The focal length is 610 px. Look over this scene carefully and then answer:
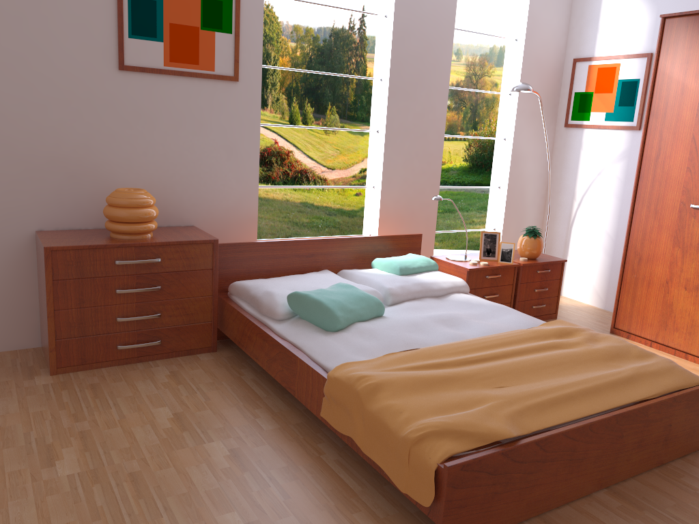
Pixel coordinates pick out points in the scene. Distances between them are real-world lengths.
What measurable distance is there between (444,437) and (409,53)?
285 cm

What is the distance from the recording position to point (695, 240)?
3.51 m

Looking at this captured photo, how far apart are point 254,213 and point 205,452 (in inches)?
67.2

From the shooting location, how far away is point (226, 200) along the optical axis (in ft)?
11.6

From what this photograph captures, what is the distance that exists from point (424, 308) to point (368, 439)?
126 cm

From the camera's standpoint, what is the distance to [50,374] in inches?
112

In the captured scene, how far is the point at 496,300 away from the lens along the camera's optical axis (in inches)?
154

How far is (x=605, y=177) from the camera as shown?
450 cm

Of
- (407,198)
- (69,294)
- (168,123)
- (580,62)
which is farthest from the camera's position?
(580,62)

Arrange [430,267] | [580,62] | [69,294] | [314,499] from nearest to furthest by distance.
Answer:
[314,499]
[69,294]
[430,267]
[580,62]

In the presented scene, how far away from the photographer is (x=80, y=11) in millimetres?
2945

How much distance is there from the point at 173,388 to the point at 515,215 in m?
3.10

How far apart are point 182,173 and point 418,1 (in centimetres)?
191

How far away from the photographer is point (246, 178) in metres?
3.58

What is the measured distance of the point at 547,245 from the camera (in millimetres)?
5004

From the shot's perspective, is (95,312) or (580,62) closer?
(95,312)

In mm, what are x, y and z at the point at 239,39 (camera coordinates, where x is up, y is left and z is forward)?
(1239, 613, 3366)

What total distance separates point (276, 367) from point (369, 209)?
1.79 meters

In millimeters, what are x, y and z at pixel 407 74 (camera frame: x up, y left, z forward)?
(1240, -382, 4006)

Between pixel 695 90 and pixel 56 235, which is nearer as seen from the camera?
pixel 56 235

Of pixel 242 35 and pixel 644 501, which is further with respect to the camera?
pixel 242 35

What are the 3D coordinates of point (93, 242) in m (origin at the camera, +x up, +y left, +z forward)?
(0.09, 1.21, 2.87)

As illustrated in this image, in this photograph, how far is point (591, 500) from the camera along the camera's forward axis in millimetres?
2129
